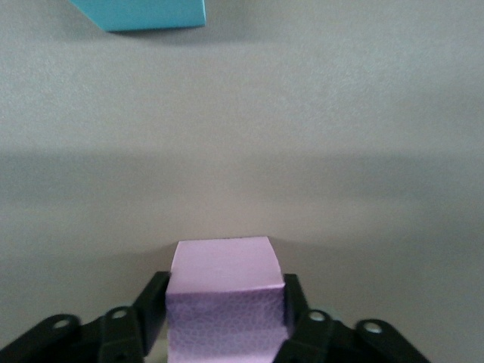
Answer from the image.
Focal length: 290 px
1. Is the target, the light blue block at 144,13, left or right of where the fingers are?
Hmm, left.
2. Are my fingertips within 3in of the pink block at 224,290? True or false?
true
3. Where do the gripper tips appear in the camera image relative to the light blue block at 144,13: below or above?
The gripper tips appear below the light blue block at 144,13 in the camera image.
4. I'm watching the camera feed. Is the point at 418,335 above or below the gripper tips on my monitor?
In the camera image, the point at 418,335 is below the gripper tips.
